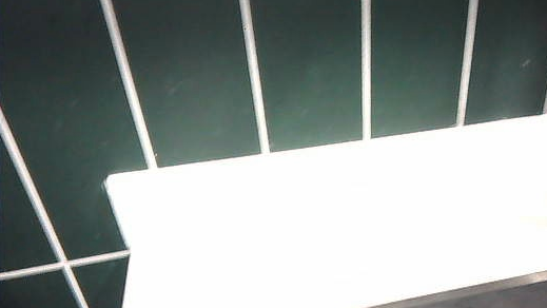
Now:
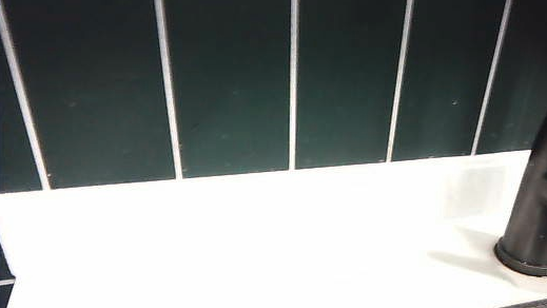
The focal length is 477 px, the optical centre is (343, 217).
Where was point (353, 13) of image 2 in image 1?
out of view
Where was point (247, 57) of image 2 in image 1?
[324, 34]
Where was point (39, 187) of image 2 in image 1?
[146, 166]
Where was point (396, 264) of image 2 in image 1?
[473, 226]
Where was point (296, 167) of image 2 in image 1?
[372, 136]
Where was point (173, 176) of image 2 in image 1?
[260, 151]
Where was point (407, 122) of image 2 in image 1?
[478, 86]
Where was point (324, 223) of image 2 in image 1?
[399, 190]
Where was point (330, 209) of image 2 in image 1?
[404, 177]
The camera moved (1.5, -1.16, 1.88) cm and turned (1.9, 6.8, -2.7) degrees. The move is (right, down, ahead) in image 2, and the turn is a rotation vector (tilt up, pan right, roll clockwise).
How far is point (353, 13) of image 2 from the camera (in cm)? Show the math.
Match in image 1: out of view, so can't triangulate
Estimated depth ~ 30.1 cm
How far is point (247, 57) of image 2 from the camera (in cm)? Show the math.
Match in image 1: (324, 34)
Lens distortion: small
With the camera's turn undone = (324, 34) rotated by (-1.9, -6.8, 2.7) degrees = (276, 48)
Parallax in x = 276 - 247 = 29 px
Pixels from centre = 276 - 343 = -67 px
Depth = (focal length * move right - pixels from centre * move ahead) / parallax = (477 * 1.5 - (-67) * 1.88) / 29 = (715.5 - (-125.96)) / 29 = 841.46 / 29 = 29.0 cm
